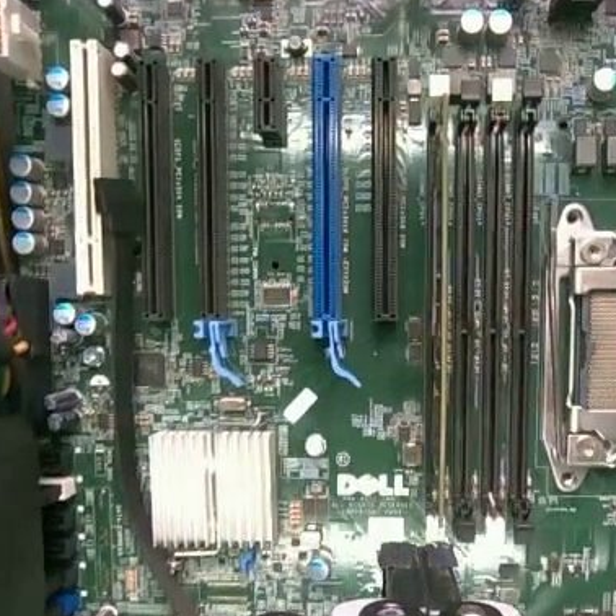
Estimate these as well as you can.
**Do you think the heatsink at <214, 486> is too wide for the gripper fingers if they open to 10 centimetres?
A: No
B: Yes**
A

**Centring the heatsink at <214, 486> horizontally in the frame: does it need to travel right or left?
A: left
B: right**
B

